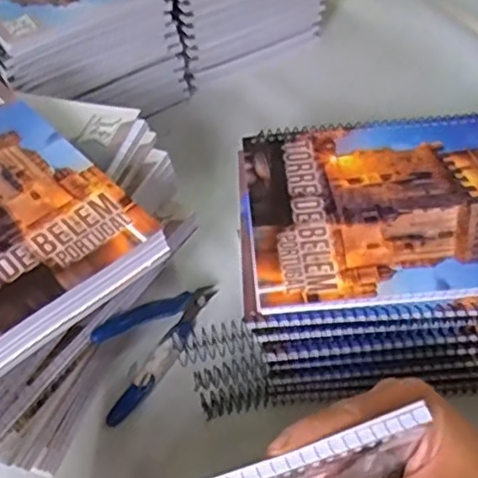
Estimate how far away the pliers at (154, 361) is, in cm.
42.8
